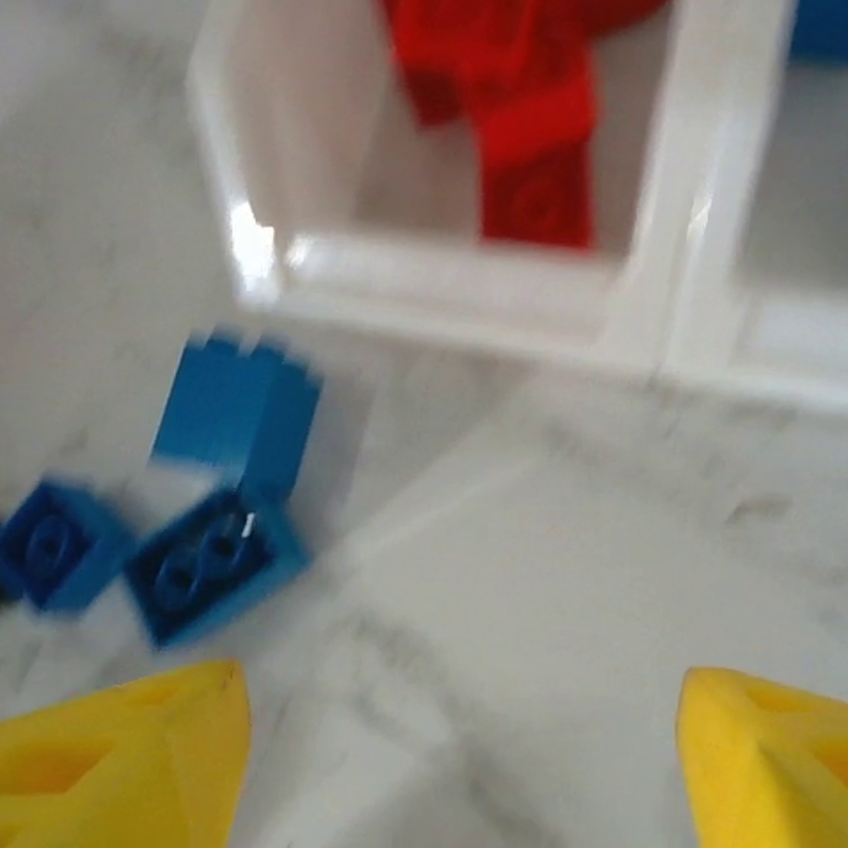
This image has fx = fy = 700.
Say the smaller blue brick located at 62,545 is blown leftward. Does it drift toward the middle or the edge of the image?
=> the edge
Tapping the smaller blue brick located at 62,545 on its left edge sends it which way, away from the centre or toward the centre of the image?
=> toward the centre
